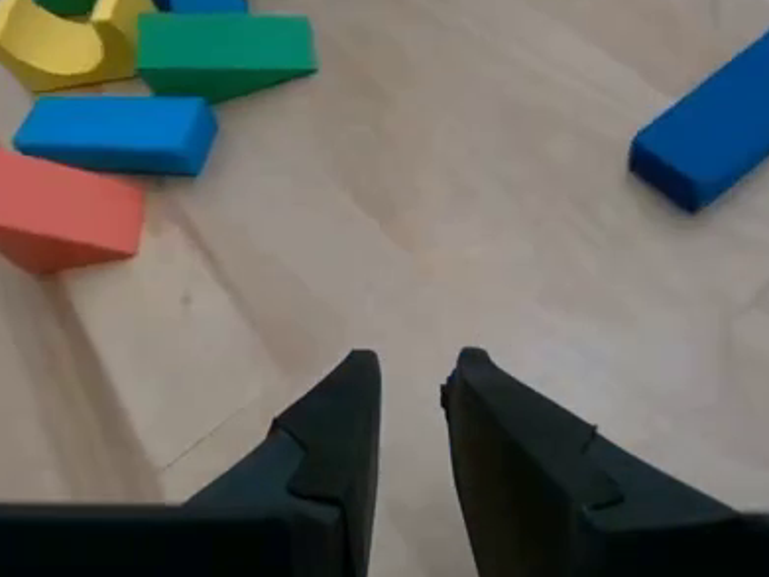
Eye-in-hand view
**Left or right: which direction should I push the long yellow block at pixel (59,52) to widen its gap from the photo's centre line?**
left

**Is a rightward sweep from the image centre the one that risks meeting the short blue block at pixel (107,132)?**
no

